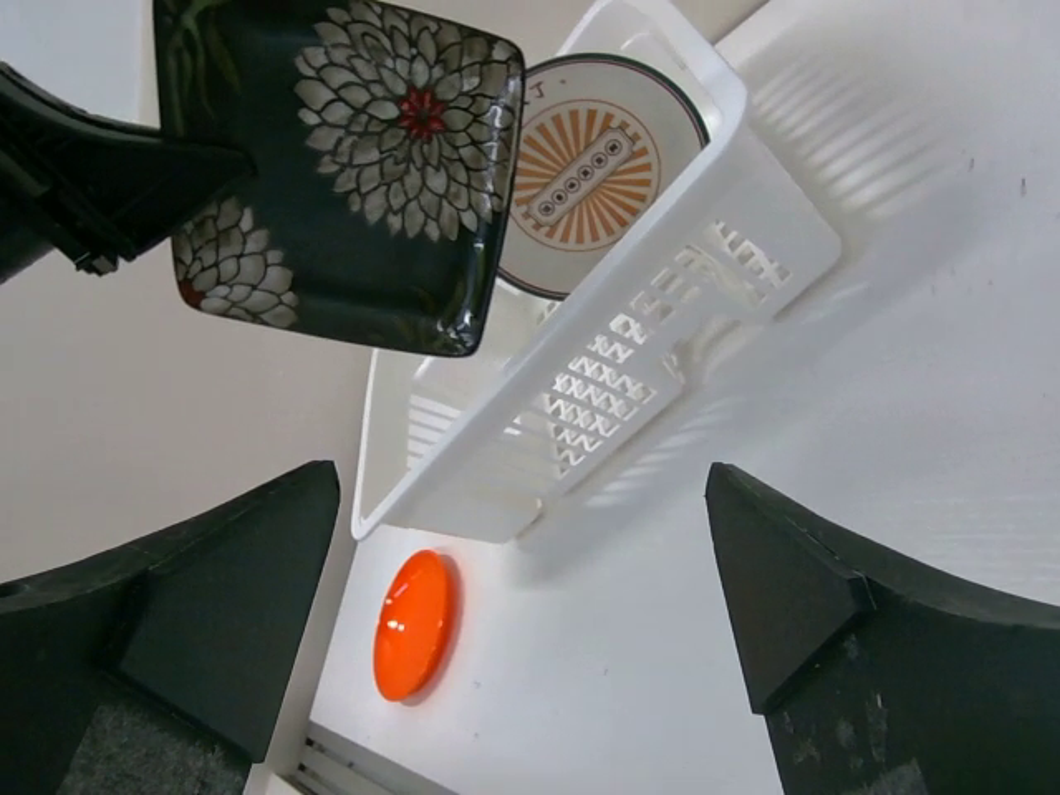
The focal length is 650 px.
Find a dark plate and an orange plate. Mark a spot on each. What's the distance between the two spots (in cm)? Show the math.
Dark plate: at (373, 111), depth ~ 35.5 cm
Orange plate: at (414, 628), depth ~ 67.3 cm
Gap in the image plane ~ 40.1 cm
Depth gap = 67.3 - 35.5 = 31.8 cm
Distance = sqrt(gap in the image plane**2 + depth gap**2) = sqrt(40.1**2 + 31.8**2) = 51.2 cm
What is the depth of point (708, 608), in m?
0.397
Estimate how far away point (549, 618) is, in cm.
51.7
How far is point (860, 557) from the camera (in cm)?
9.0
